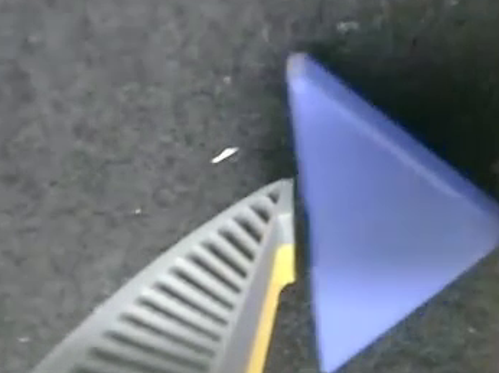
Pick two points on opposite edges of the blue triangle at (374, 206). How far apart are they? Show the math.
Physical size ≈ 2.9 cm
Edge pixels: (307, 214), (483, 194)
Apparent size = √((483 − 307)² + (214 − 194)²) = 177 px
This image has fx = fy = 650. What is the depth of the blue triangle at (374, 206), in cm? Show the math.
Depth = focal length × physical size / apparent size = 650 × 2.9 / 177 = 10.6 cm
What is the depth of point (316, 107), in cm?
9.6
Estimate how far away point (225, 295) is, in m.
0.094
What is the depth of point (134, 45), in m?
0.094
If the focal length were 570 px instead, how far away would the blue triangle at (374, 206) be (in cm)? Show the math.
Depth = focal length × physical size / apparent size = 570 × 2.9 / 177 = 9.3 cm
